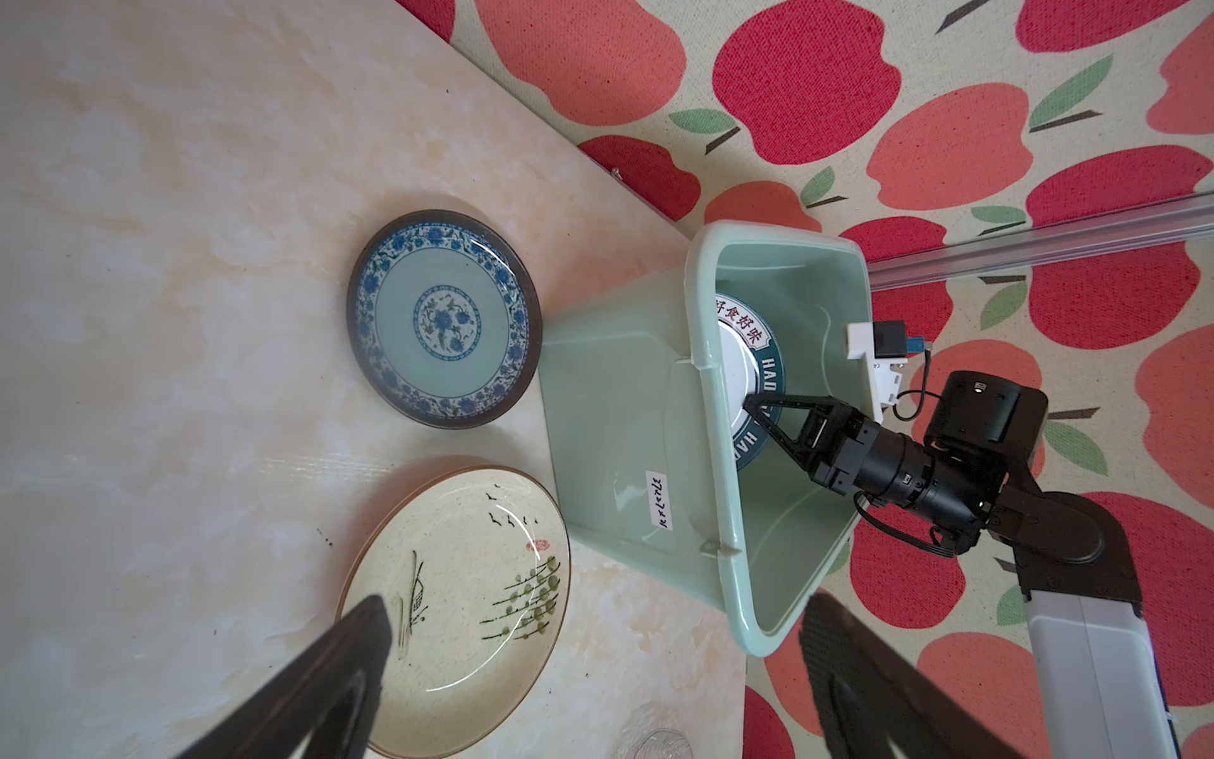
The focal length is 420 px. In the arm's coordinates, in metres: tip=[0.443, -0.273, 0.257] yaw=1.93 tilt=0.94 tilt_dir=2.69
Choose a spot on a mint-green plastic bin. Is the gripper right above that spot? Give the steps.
Mint-green plastic bin: at (655, 343)
Going straight down, the gripper lands at: (319, 496)
Offset right in the picture ≈ 0.147 m
Offset up in the picture ≈ 0.089 m
Picture right, in the arm's axes = (cos(yaw), sin(yaw)) = (cos(1.93), sin(1.93)) = (-0.352, 0.936)
Picture up, in the arm's axes = (-sin(yaw), cos(yaw)) = (-0.936, -0.352)
Move = offset right · picture right + offset up · picture up = 0.147 · (-0.352, 0.936) + 0.089 · (-0.936, -0.352) = (-0.135, 0.106) m
Target = tip + move = (0.443, -0.273) + (-0.135, 0.106) = (0.308, -0.167) m
Length of the move = √((-0.135)² + 0.106²) = 0.172 m
Lined up (within 0.02 m)? 0.172 ≥ 0.02, so no
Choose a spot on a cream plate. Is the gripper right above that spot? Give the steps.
Cream plate: at (465, 557)
Going straight down, the gripper lands at: (319, 496)
Offset right in the picture ≈ 0.101 m
Offset up in the picture ≈ -0.054 m
Picture right, in the arm's axes = (cos(yaw), sin(yaw)) = (cos(1.93), sin(1.93)) = (-0.352, 0.936)
Picture up, in the arm's axes = (-sin(yaw), cos(yaw)) = (-0.936, -0.352)
Move = offset right · picture right + offset up · picture up = 0.101 · (-0.352, 0.936) + (-0.054) · (-0.936, -0.352) = (0.015, 0.114) m
Target = tip + move = (0.443, -0.273) + (0.015, 0.114) = (0.458, -0.159) m
Length of the move = √(0.015² + 0.114²) = 0.115 m
Lined up (within 0.02 m)? 0.115 ≥ 0.02, so no
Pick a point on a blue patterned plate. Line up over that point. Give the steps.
Blue patterned plate: at (444, 320)
Going straight down, the gripper lands at: (319, 496)
Offset right in the picture ≈ 0.073 m
Offset up in the picture ≈ 0.116 m
Picture right, in the arm's axes = (cos(yaw), sin(yaw)) = (cos(1.93), sin(1.93)) = (-0.352, 0.936)
Picture up, in the arm's axes = (-sin(yaw), cos(yaw)) = (-0.936, -0.352)
Move = offset right · picture right + offset up · picture up = 0.073 · (-0.352, 0.936) + 0.116 · (-0.936, -0.352) = (-0.134, 0.027) m
Target = tip + move = (0.443, -0.273) + (-0.134, 0.027) = (0.309, -0.246) m
Length of the move = √((-0.134)² + 0.027²) = 0.137 m
Lined up to begin with (within 0.02 m)? 0.137 ≥ 0.02, so no
